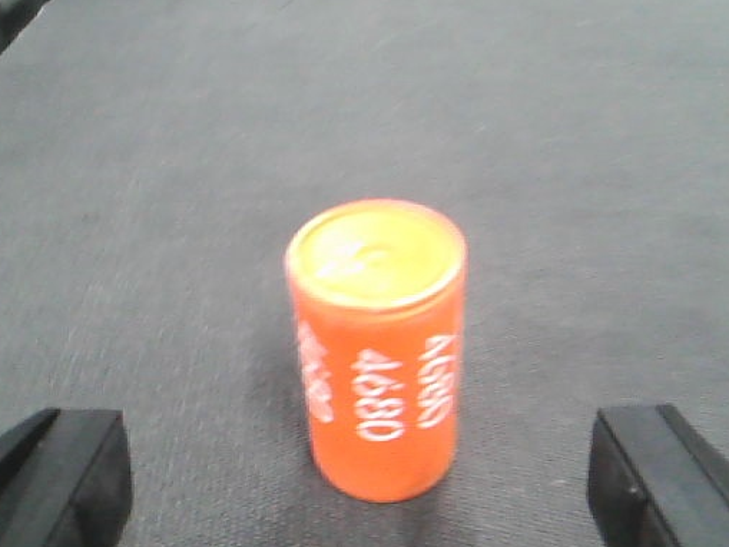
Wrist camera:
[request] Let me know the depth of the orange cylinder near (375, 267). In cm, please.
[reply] Roughly 17.7cm
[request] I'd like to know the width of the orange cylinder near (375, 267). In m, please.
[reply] Roughly 0.044m
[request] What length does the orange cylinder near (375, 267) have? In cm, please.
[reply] Roughly 9.0cm
